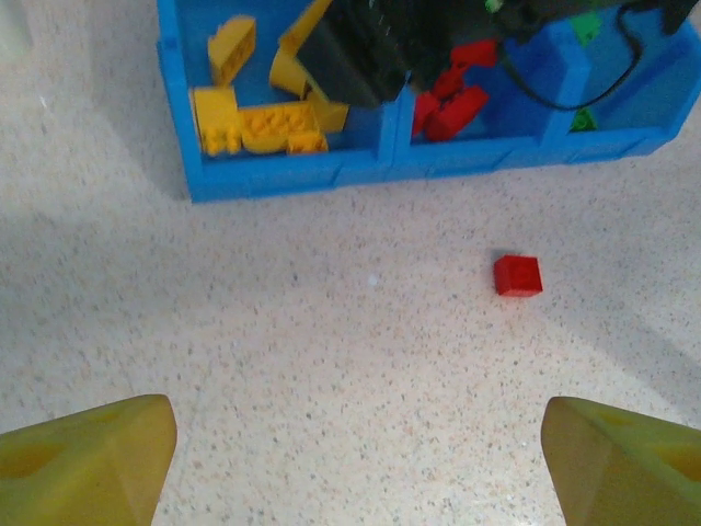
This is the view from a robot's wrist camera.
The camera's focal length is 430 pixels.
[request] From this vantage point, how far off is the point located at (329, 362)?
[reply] 322mm
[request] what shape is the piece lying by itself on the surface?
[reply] roughly a small cube
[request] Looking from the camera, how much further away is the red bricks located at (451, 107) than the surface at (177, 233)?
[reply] 59mm
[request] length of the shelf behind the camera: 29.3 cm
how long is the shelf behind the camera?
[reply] the shelf behind the camera is 29.3 cm long.
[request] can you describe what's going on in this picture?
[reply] a blue tray with compartments sits on a pale speckled surface, holding toy bricks sorted by colour. one red brick lies on its own outside the tray, and a dark object with a thin cable hangs over the top. two yellowish gripper fingers poke in at the bottom corners.
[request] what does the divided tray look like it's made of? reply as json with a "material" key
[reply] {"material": "plastic"}
